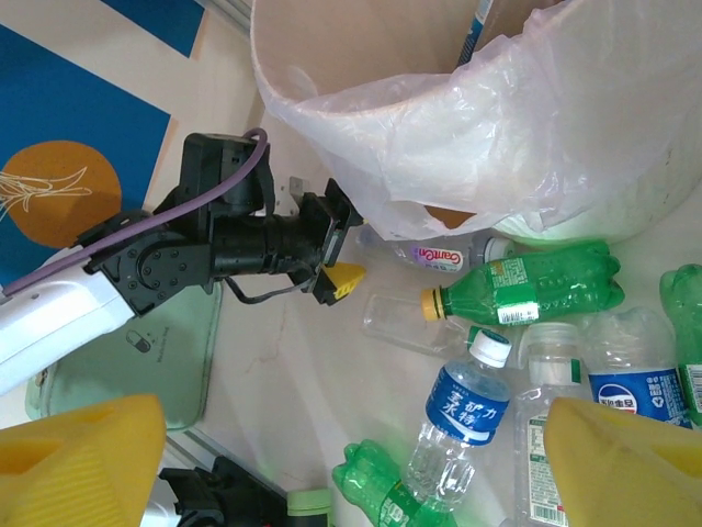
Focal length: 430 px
more remote of the white bag liner at [516, 121] and the bottles at [466, 412]: bottles
pixel [67, 42] to the bottles at [466, 412] dist (centimetres): 72.0
pixel [460, 57] range from camera (centimetres): 40.6
